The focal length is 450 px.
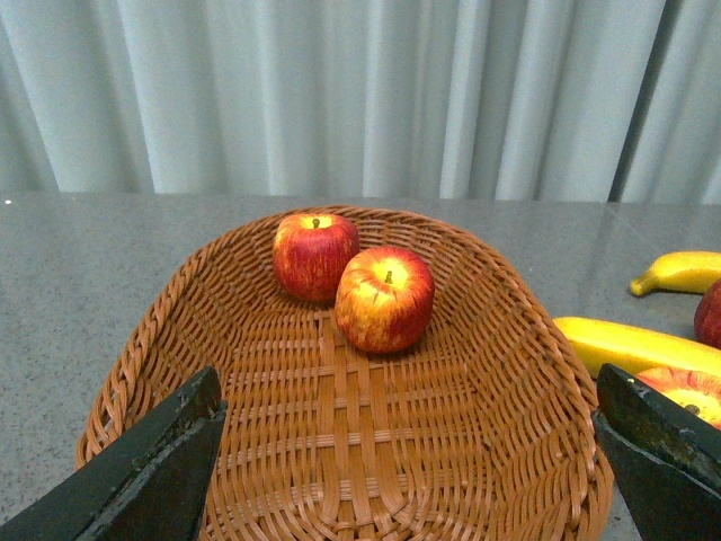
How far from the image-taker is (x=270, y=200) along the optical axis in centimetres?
62.9

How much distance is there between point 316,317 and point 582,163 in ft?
1.555

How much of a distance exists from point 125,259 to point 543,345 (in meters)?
0.409

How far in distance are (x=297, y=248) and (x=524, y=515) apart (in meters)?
0.219

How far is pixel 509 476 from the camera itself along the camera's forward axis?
8.79 inches

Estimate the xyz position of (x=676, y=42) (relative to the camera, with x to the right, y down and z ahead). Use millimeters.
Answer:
(378, -281, 533)

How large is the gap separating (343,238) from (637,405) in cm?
26.7

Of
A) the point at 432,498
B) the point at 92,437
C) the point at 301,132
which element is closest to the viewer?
the point at 92,437

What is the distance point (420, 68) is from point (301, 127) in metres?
0.174

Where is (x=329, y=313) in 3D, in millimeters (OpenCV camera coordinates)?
(-24, 29, 359)

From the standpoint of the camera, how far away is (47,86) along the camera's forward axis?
1.845ft

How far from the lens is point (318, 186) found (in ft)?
2.165

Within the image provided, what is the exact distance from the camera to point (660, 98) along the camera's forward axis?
1.863ft

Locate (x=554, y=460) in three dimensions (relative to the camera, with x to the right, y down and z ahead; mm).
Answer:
(88, 83, 202)

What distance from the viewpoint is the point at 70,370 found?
31.9 centimetres

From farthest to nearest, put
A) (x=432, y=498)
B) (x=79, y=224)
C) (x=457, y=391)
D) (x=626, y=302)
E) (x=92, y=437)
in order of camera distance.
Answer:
(x=79, y=224) → (x=626, y=302) → (x=457, y=391) → (x=432, y=498) → (x=92, y=437)

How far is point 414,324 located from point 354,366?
0.165 feet

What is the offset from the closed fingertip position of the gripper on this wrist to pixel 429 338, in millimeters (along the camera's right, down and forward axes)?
(42, 24, 228)

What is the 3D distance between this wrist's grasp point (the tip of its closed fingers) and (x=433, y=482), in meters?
0.157

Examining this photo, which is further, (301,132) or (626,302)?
(301,132)

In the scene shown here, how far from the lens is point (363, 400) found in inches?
11.02

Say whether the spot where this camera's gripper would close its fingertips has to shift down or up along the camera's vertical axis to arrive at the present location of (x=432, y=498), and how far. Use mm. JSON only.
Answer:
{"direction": "down", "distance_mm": 90}

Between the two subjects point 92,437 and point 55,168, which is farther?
point 55,168

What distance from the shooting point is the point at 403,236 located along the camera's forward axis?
0.398 meters

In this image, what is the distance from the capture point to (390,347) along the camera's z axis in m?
0.302

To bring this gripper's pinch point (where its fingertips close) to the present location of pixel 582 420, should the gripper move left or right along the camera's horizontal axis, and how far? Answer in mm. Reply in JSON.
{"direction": "right", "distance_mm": 92}

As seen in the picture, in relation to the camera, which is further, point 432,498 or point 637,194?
point 637,194
